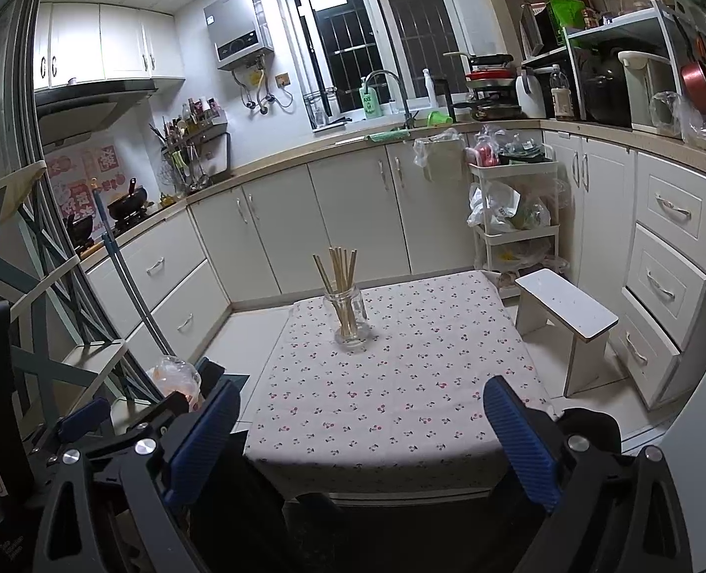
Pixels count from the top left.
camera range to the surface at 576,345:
691mm
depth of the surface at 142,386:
609mm
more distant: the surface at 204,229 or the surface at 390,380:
The surface at 204,229
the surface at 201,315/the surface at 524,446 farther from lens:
The surface at 201,315
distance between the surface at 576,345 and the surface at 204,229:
1814mm
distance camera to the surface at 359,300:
647mm
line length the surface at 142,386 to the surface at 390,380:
613mm
